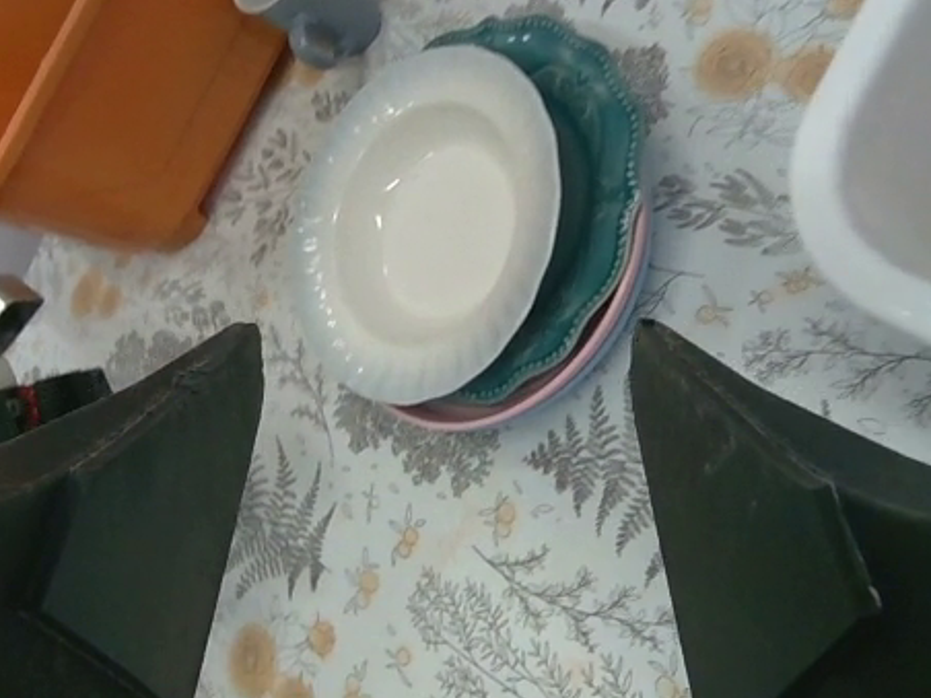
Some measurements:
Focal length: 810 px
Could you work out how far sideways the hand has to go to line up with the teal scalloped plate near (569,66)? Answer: right by 5.7 cm
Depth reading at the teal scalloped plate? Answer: around 40.0 cm
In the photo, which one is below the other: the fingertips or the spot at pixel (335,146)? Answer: the fingertips
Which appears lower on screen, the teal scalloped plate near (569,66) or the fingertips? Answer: the fingertips
